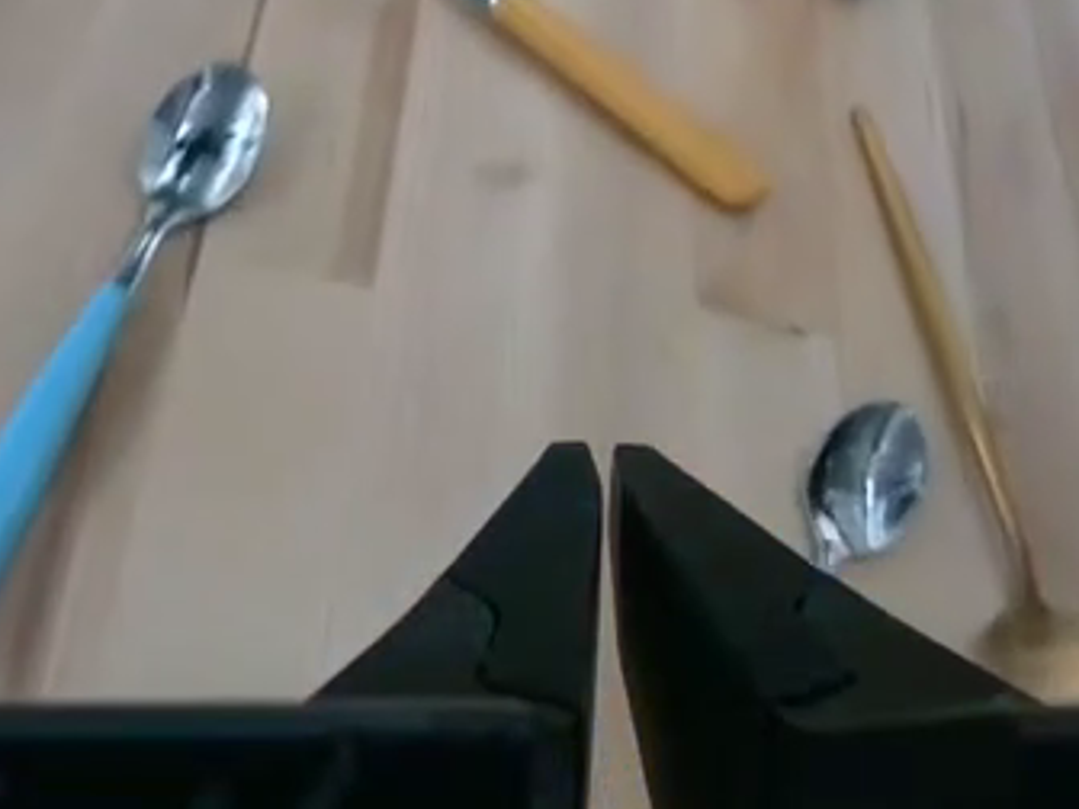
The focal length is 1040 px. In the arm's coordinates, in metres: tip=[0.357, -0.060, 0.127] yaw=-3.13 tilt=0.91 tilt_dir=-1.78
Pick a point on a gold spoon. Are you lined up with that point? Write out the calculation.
Gold spoon: pixel (1054, 653)
Where the gripper would land if lowered vertically: (398, 701)
Offset right in the picture ≈ 0.155 m
Offset up in the picture ≈ 0.014 m
Picture right, in the arm's axes = (cos(yaw), sin(yaw)) = (cos(-3.13), sin(-3.13)) = (-1.000, -0.012)
Picture up, in the arm's axes = (-sin(yaw), cos(yaw)) = (0.012, -1.000)
Move = offset right × picture right + offset up × picture up = 0.155 × (-1.000, -0.012) + 0.014 × (0.012, -1.000) = (-0.155, -0.016) m
Goal = tip + move = (0.357, -0.060) + (-0.155, -0.016) = (0.202, -0.076) m
Length of the move = √((-0.155)² + (-0.016)²) = 0.156 m
Lined up (within 0.02 m)? 0.156 ≥ 0.02, so no
